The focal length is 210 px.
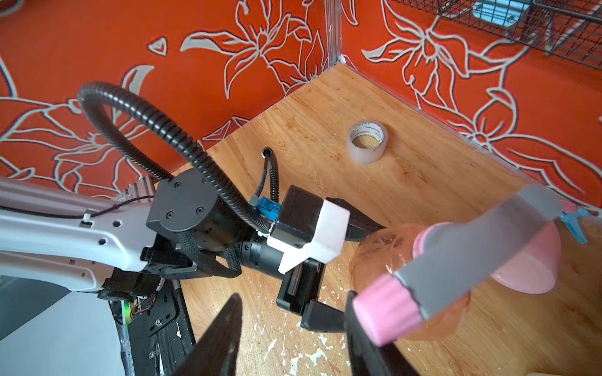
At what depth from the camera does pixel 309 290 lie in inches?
7.77

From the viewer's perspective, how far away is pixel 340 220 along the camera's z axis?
5.80 inches

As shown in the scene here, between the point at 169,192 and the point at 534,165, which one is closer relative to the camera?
the point at 169,192

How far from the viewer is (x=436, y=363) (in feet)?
1.072

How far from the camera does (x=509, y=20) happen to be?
0.233 meters

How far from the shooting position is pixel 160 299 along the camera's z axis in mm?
456

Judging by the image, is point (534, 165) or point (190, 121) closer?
point (534, 165)

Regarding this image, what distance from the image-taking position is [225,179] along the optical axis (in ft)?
0.390

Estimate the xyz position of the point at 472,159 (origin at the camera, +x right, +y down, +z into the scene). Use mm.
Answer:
(399, -51, 469)

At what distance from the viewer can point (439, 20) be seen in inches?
17.15

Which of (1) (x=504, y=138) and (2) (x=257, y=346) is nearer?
(2) (x=257, y=346)

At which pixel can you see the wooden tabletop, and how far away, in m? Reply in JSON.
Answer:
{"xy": [407, 182], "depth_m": 0.475}

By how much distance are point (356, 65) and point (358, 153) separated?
1.200 feet

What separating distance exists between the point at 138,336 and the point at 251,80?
66.2 cm

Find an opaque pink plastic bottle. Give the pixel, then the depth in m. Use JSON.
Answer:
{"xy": [528, 270], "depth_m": 0.302}

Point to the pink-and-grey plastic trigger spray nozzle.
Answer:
[472,257]

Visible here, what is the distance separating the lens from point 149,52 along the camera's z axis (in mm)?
481

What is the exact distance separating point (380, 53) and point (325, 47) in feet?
0.691

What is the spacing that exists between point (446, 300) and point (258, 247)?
17.5 cm

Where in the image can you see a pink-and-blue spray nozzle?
(573, 221)

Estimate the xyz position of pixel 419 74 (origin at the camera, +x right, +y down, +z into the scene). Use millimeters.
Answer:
(318, -258, 535)

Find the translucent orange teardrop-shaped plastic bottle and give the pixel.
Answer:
(384, 257)
